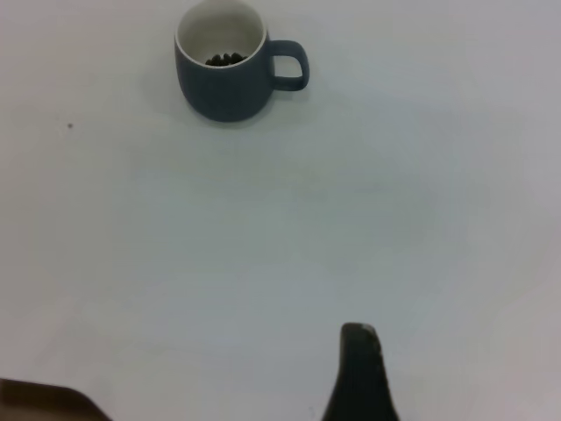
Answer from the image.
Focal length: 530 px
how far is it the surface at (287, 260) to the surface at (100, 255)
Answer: Straight line: 167 millimeters.
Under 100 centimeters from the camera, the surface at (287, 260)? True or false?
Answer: True
